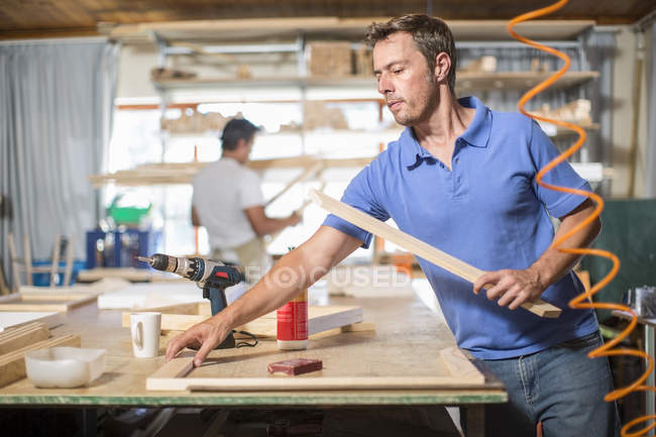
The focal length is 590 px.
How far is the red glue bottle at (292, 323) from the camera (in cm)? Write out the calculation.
Edge pixels: (302, 290), (304, 349)
Actual span ≈ 15.3 cm
Span in the image = √((304 − 302)² + (349 − 290)²) = 59 px
Depth = focal length × actual span ÷ span in the image = 590 × 15.3 ÷ 59 = 153.0 cm
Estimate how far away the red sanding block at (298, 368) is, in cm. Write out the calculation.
Edge pixels: (267, 370), (322, 364)
Actual span ≈ 11.8 cm
Span in the image = √((322 − 267)² + (370 − 364)²) = 55 px
Depth = focal length × actual span ÷ span in the image = 590 × 11.8 ÷ 55 = 126.6 cm
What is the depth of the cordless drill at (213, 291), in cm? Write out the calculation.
Edge pixels: (152, 254), (235, 345)
Actual span ≈ 33.1 cm
Span in the image = √((235 − 152)² + (345 − 254)²) = 123 px
Depth = focal length × actual span ÷ span in the image = 590 × 33.1 ÷ 123 = 158.8 cm
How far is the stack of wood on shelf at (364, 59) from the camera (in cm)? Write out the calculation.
Edge pixels: (362, 45), (365, 77)
Actual span ≈ 29.1 cm
Span in the image = √((365 − 362)² + (77 − 45)²) = 32 px
Depth = focal length × actual span ÷ span in the image = 590 × 29.1 ÷ 32 = 536.5 cm
